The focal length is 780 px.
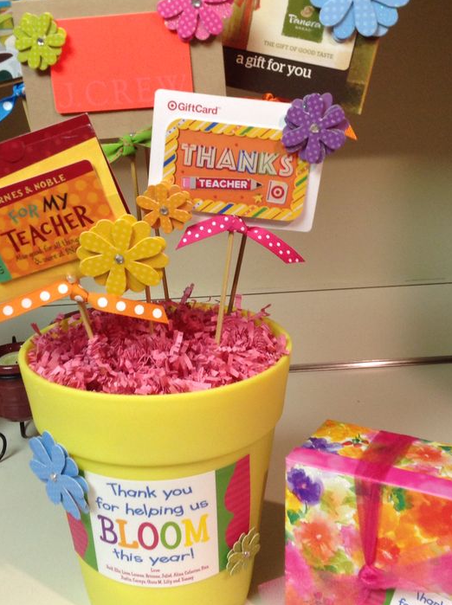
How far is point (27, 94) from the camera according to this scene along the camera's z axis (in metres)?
0.66

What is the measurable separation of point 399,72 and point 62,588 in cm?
85

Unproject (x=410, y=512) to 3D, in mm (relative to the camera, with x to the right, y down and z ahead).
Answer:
(138, 158, 590)

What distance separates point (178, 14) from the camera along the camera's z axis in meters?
0.63

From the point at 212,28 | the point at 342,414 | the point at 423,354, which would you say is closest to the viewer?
the point at 212,28

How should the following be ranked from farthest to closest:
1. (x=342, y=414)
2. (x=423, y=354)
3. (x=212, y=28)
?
(x=423, y=354), (x=342, y=414), (x=212, y=28)

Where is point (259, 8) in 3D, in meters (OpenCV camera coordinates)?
(0.03, -0.25, 0.67)

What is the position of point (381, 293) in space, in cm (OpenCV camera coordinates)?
(25, -1, 125)

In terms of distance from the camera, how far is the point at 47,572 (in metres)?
0.76

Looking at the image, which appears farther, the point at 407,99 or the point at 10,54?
the point at 407,99

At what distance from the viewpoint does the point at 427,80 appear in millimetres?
1176

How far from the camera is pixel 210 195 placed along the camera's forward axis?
661 millimetres

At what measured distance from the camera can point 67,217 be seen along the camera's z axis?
63cm

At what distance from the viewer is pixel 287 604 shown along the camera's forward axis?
0.66 meters

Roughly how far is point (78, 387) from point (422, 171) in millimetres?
782

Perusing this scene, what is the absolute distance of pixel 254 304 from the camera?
4.02 ft

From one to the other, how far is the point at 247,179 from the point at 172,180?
0.06 m

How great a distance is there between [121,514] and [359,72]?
0.42 metres

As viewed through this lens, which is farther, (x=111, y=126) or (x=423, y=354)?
(x=423, y=354)

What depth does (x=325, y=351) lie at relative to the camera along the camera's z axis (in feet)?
4.03

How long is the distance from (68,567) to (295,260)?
38cm

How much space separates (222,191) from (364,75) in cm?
16

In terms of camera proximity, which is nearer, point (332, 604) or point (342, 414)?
point (332, 604)
